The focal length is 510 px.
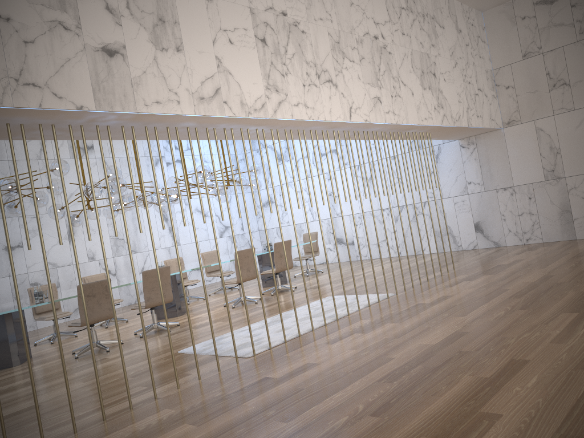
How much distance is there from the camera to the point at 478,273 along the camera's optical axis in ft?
26.4

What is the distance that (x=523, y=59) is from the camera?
10265mm

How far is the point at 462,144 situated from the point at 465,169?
563 millimetres

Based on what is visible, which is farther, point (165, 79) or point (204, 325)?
point (204, 325)

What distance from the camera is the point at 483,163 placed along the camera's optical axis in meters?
11.1

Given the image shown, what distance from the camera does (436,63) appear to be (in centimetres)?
880

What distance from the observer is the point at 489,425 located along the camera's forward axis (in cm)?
284

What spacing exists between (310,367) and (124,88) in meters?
2.95

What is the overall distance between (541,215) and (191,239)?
349 inches

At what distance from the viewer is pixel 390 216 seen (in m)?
12.8

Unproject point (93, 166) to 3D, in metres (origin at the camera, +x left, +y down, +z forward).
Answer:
(4.88, -1.30, 12.46)

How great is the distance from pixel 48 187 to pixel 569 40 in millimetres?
9850

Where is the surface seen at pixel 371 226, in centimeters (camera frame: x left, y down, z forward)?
(-208, 20, 1323)

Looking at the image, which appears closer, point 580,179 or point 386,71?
point 386,71

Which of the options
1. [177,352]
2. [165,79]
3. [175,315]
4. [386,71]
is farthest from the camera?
[175,315]

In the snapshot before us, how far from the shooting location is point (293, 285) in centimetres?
1024

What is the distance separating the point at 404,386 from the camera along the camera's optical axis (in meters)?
3.67

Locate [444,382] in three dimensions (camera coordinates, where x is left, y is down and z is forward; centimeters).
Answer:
(-109, 117, 361)

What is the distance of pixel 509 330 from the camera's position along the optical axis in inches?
182

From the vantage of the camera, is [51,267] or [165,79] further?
[51,267]

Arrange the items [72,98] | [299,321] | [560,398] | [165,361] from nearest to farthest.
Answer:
1. [560,398]
2. [72,98]
3. [165,361]
4. [299,321]

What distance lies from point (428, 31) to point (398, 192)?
15.2 feet

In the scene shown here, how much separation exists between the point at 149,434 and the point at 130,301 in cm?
955
